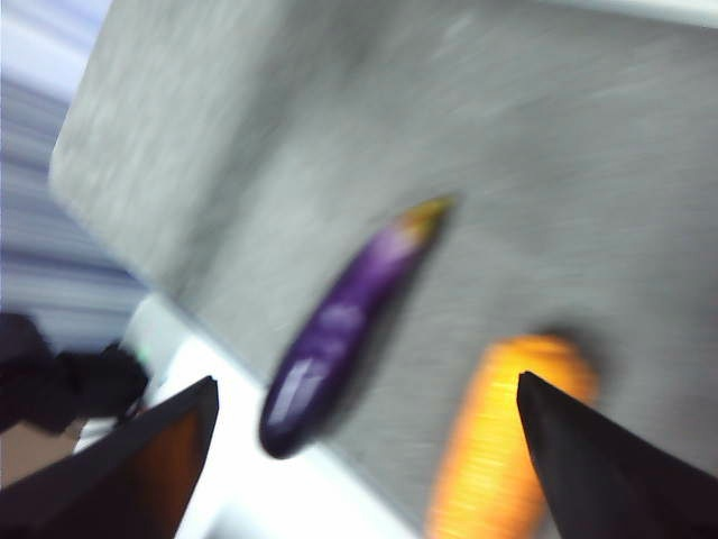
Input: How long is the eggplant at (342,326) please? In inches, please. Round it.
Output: 7 inches
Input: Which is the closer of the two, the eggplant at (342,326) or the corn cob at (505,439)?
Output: the corn cob
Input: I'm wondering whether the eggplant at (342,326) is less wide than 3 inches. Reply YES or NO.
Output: YES
